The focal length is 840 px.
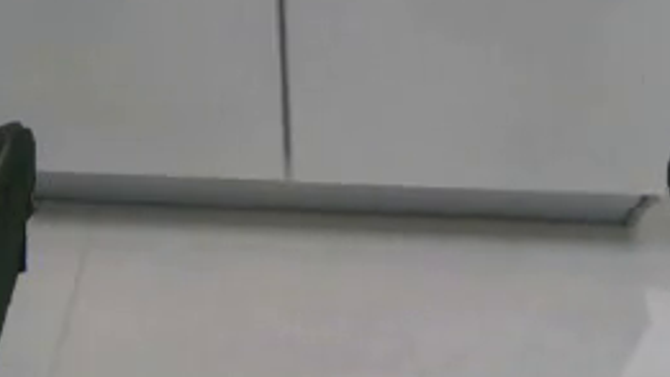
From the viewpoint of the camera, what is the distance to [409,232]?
0.887 meters

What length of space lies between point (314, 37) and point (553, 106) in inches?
8.52

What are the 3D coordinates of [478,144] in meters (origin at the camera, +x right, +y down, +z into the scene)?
(0.129, -0.039, 0.766)

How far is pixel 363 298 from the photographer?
0.836m

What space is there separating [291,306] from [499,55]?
0.319 meters

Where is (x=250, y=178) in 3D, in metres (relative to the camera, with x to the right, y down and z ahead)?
(-0.081, -0.010, 0.804)

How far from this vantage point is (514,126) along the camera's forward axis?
0.744 metres

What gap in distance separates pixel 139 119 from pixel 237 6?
0.530 feet

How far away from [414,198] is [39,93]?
396 mm

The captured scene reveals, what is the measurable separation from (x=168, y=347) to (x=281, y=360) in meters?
0.108

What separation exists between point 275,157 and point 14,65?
0.244 metres

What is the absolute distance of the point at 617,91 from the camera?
70.7 cm

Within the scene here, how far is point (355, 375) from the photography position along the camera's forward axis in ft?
2.572

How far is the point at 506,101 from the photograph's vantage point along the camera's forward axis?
0.720m

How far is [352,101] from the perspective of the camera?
722 mm

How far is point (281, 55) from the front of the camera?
0.681 m

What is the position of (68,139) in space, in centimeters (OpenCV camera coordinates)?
(-24.6, -4.5, 76.8)

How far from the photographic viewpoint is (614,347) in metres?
0.812
